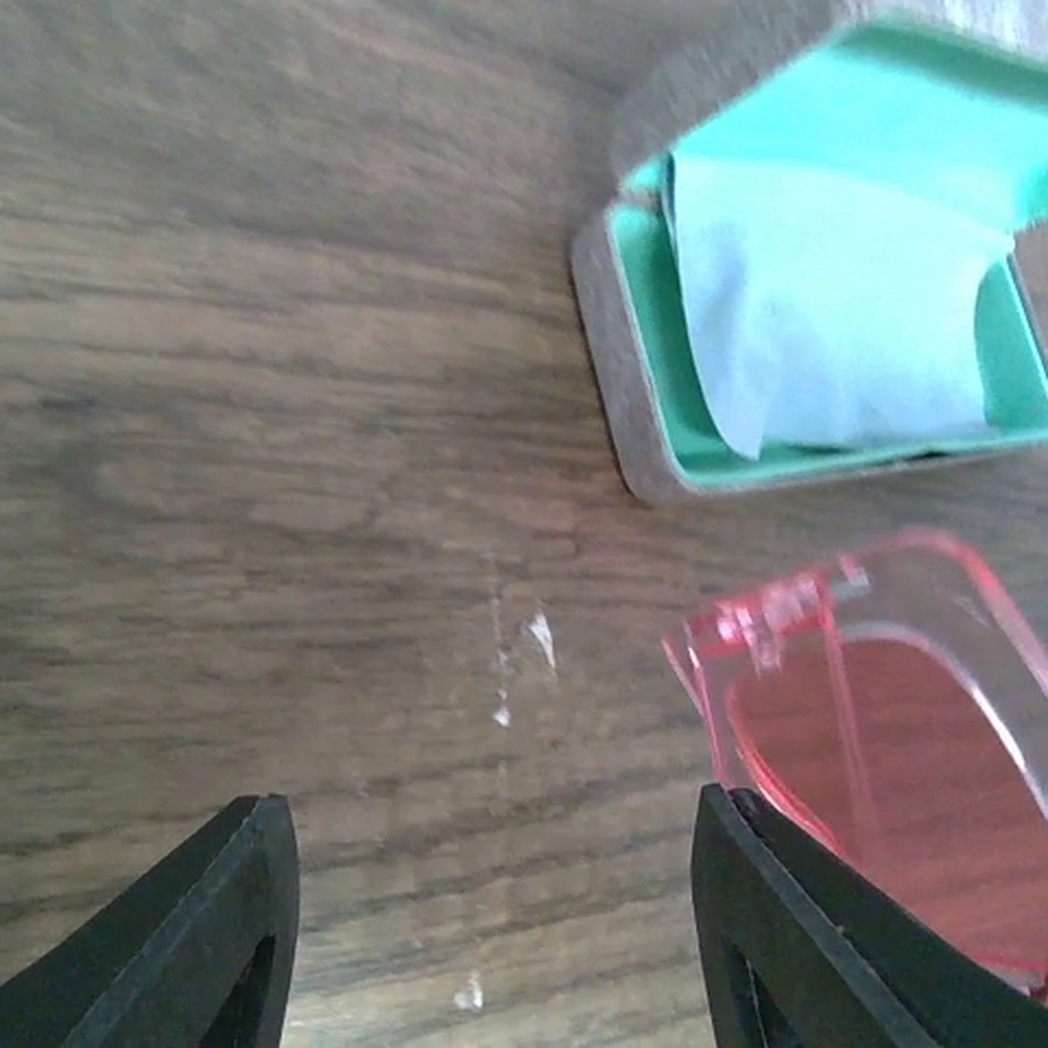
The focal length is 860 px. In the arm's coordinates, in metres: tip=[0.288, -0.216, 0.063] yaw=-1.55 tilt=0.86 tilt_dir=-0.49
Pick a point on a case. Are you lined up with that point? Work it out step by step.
Case: at (1018, 114)
Going straight down, the gripper lands at: (334, 825)
Gap right in the image ~ 0.136 m
Gap up in the image ~ 0.153 m
Image right, in the arm's axes = (cos(yaw), sin(yaw)) = (cos(-1.55), sin(-1.55)) = (0.021, -1.000)
Image up, in the arm's axes = (-sin(yaw), cos(yaw)) = (1.000, 0.021)
Move = gap right * image right + gap up * image up = 0.136 * (0.021, -1.000) + 0.153 * (1.000, 0.021) = (0.156, -0.133) m
Goal = tip + move = (0.288, -0.216) + (0.156, -0.133) = (0.444, -0.349) m
Length of the move = sqrt(0.156**2 + (-0.133)**2) = 0.205 m
Lined up (within 0.02 m)? 0.205 >= 0.02, so no
